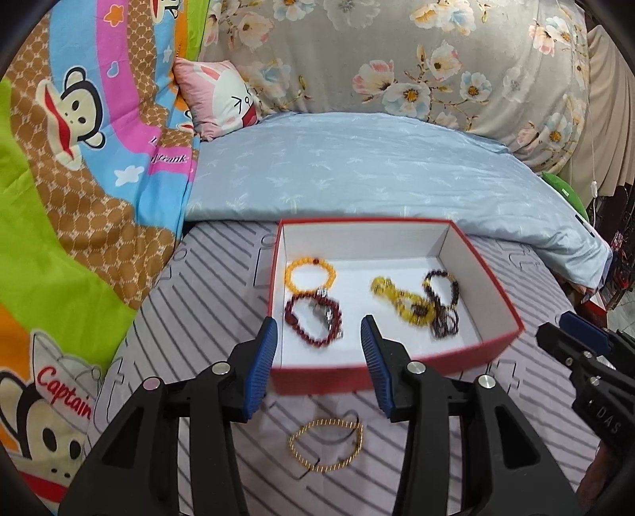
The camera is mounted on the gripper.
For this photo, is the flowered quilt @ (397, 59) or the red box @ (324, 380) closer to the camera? The red box.
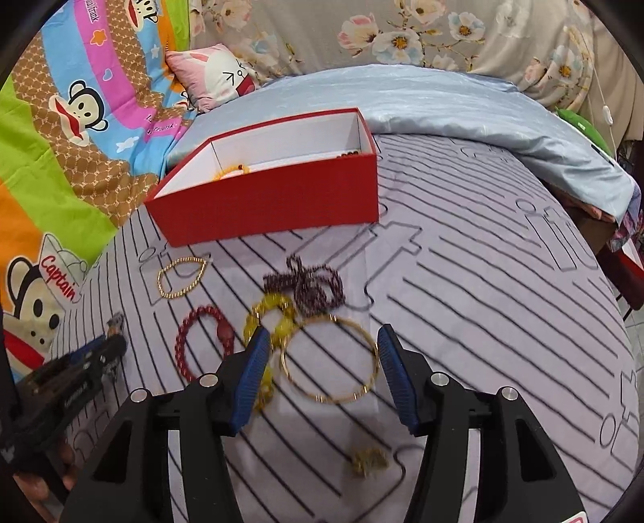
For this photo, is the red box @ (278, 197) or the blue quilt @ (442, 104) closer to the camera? The red box.
